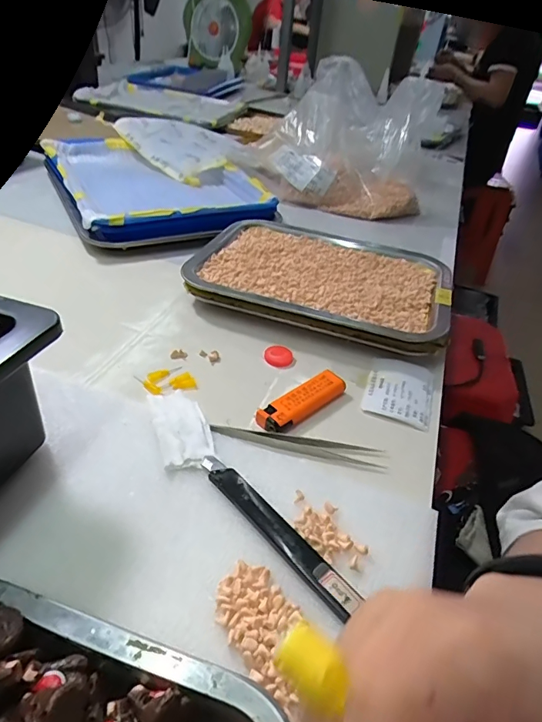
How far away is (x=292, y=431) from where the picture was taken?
1.089 feet

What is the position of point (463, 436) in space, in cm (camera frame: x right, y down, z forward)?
(30.9, 12.2, 72.0)

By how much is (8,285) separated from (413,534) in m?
0.422

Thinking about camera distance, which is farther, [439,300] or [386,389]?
[439,300]

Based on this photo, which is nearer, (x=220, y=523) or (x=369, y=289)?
(x=220, y=523)

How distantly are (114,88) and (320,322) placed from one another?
39.76 inches

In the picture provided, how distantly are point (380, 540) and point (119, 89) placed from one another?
3.896ft

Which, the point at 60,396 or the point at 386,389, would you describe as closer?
the point at 60,396

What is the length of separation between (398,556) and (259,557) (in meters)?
0.082

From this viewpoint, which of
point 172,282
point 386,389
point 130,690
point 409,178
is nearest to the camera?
point 130,690

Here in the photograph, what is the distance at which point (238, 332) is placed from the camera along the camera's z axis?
42.5 centimetres

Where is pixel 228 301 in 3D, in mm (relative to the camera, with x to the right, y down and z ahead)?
(-40, -56, 421)

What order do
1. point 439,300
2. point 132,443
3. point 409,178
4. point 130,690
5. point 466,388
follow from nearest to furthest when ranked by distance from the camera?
point 130,690 → point 132,443 → point 439,300 → point 409,178 → point 466,388

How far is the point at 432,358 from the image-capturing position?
396 millimetres

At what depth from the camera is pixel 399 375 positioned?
38.7 cm

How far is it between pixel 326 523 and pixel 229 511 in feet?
0.195

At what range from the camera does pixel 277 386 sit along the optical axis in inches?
14.56

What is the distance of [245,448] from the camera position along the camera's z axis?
0.311 metres

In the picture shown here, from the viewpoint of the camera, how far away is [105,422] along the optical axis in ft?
1.031

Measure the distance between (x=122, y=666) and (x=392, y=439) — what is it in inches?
8.72

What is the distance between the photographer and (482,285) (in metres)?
2.571

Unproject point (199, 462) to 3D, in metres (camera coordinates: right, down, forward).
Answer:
(-0.047, 0.067, 0.295)

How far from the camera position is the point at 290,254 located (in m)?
0.500
